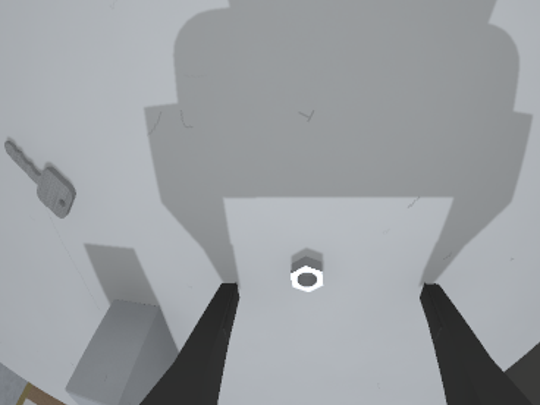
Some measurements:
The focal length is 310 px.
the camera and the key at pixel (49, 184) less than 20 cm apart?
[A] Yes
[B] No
[A] Yes
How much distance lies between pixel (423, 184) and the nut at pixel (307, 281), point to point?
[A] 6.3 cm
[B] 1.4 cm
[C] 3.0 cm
[A] 6.3 cm
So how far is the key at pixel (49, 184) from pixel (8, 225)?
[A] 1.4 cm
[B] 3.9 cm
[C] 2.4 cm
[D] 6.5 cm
[D] 6.5 cm
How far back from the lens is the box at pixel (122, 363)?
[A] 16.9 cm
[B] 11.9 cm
[B] 11.9 cm
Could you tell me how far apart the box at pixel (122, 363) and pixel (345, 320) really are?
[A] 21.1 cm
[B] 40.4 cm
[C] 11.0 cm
[C] 11.0 cm
